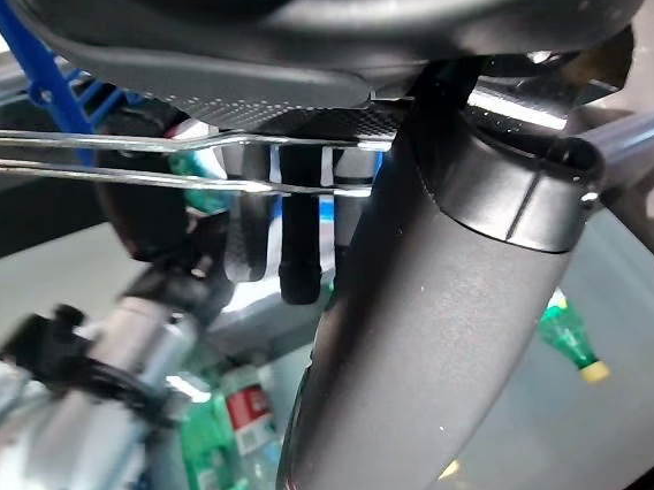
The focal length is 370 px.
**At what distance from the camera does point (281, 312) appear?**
0.482 m.

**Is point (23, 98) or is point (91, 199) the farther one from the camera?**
Point (91, 199).

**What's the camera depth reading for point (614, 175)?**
0.577 m.

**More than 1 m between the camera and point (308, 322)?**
Nope.

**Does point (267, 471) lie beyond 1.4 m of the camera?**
Nope.

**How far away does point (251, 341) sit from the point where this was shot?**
0.532 m.

